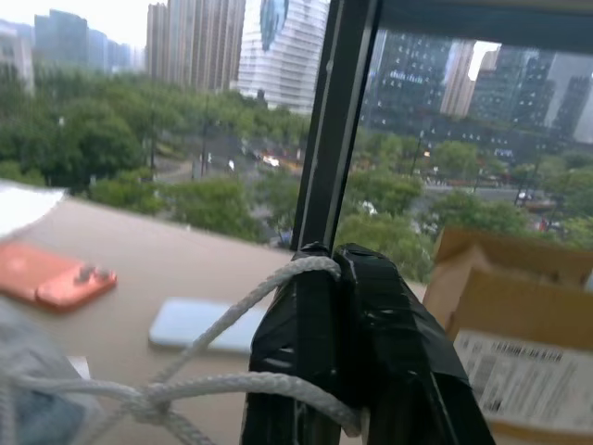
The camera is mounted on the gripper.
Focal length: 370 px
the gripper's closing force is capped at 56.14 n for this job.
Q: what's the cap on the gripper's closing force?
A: 56.14 n
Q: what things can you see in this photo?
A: an orange phone, a pale blue flat object, a cardboard box, white rope, black taped gripper fingers, and a window with trees and buildings outside.
Q: How far back from the lens is the cardboard box near (519, 343)? Report lengths in m. Round it. Number only.
A: 0.24
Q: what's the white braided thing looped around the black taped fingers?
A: a piece of rope or cord
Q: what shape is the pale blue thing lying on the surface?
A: a flat rectangle with rounded corners
Q: Next: the spot at pixel (417, 313) or the spot at pixel (42, 313), which is closer to the camera?
A: spot at pixel (417, 313)
